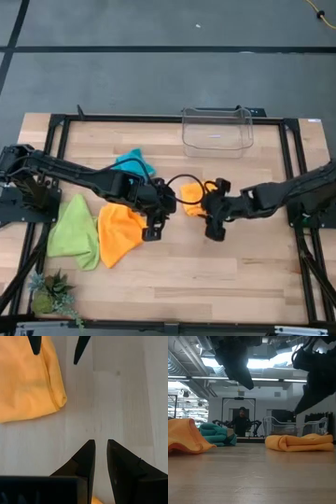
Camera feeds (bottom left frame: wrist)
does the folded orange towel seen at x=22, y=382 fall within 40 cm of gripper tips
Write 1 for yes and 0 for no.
1

